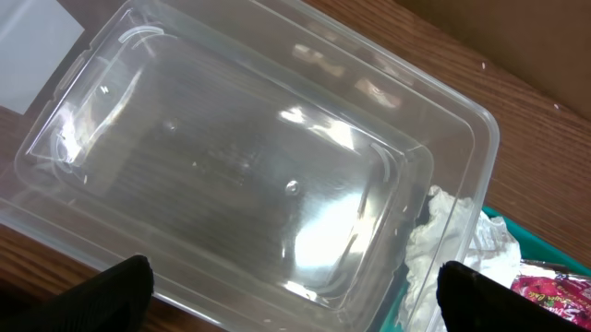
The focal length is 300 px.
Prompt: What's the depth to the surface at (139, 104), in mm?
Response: 262

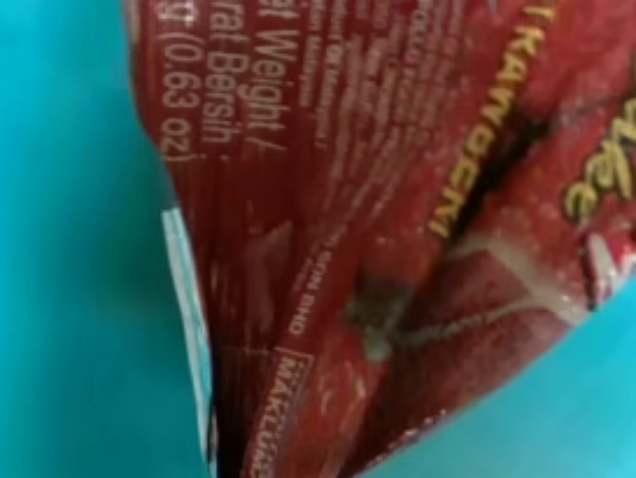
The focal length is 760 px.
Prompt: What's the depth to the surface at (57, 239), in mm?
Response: 121

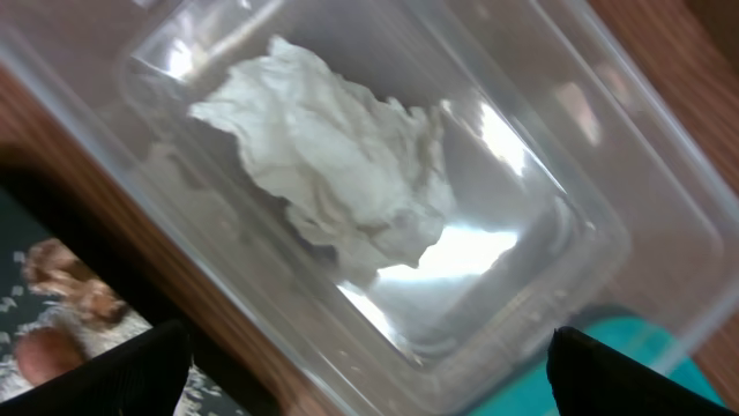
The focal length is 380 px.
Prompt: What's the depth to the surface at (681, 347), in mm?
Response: 272

